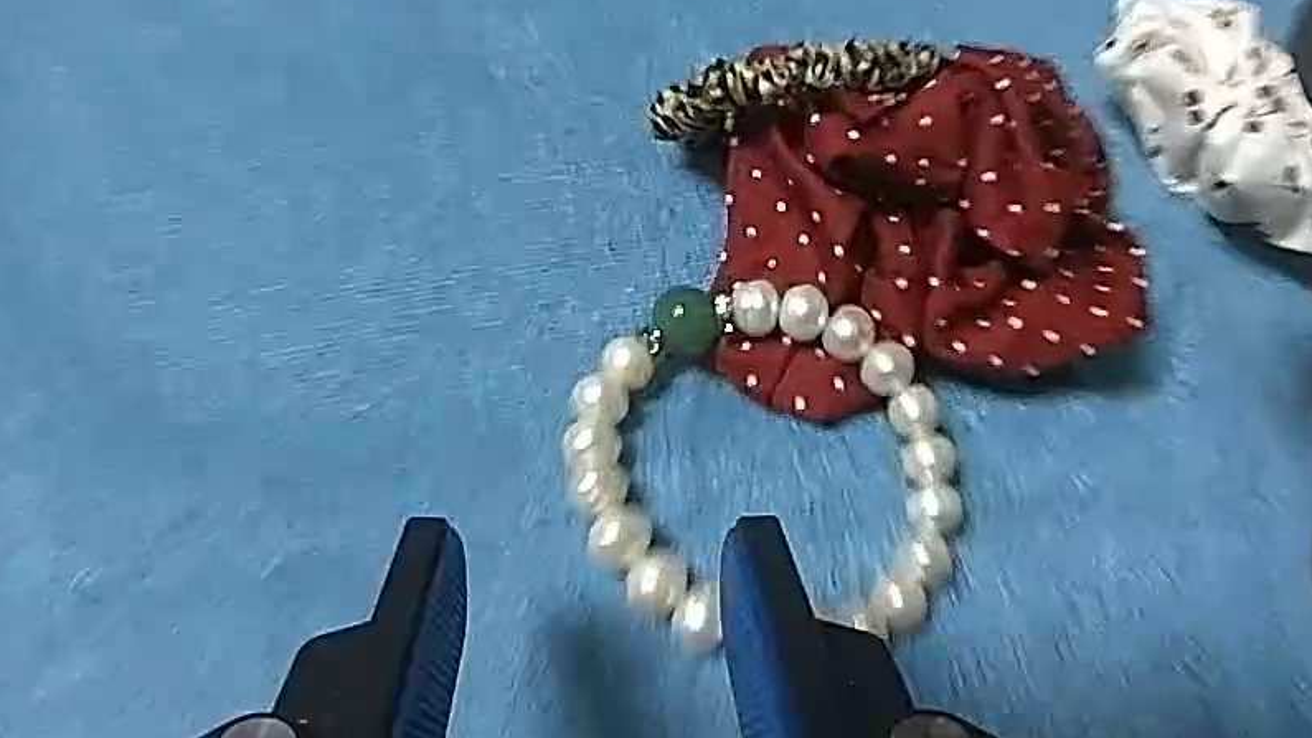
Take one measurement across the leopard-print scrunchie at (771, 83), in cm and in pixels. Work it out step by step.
Real size: about 5.3 cm
Edge pixels: (650, 122), (924, 43)
Size in the image = sqrt((924 - 650)^2 + (122 - 43)^2) = 285 px
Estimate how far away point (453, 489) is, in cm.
16.0
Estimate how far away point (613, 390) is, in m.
0.167
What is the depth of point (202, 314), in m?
0.173
